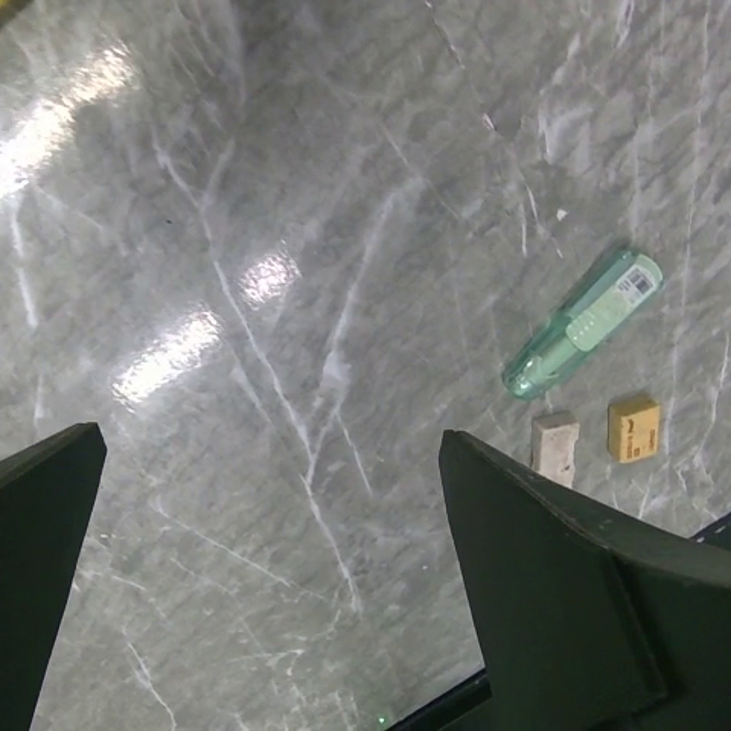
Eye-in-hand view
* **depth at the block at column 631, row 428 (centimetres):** 31.0
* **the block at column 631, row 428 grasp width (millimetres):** 25
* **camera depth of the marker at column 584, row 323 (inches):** 10.8
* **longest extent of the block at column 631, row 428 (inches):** 1.4
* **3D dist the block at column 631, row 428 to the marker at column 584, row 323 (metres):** 0.076
